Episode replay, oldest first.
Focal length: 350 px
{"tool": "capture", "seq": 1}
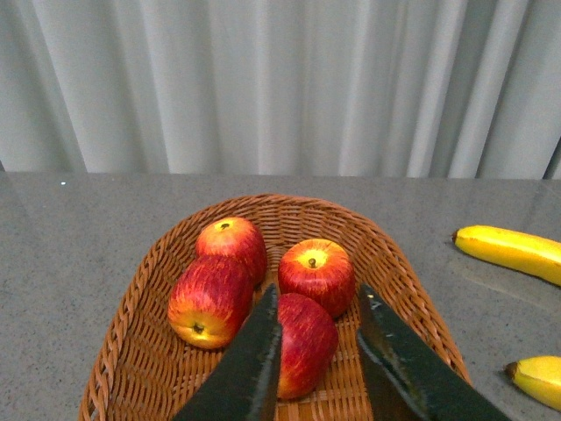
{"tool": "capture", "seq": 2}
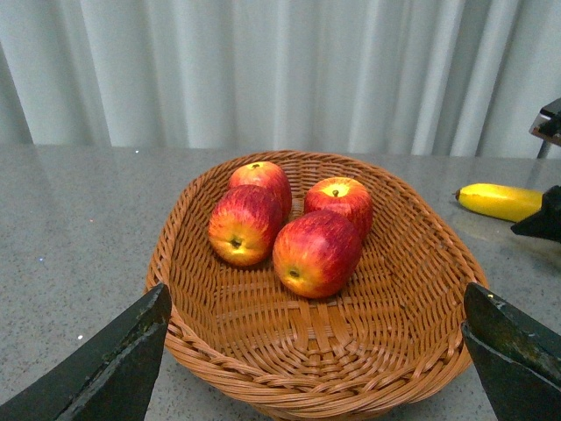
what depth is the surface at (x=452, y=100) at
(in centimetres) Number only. 63.0
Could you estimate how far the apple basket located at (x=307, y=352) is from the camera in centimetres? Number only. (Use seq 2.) 24.8
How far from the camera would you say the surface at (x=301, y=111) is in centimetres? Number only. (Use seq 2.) 63.6
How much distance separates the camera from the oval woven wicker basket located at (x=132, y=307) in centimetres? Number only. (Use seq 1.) 26.6
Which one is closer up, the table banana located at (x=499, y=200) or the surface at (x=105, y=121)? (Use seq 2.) table banana located at (x=499, y=200)
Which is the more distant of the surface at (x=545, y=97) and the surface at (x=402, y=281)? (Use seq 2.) surface at (x=545, y=97)
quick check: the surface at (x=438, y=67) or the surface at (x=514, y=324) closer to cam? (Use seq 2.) surface at (x=514, y=324)
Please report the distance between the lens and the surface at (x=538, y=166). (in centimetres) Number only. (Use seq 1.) 59.3
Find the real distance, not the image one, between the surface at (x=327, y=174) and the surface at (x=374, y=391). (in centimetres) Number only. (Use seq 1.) 57.0
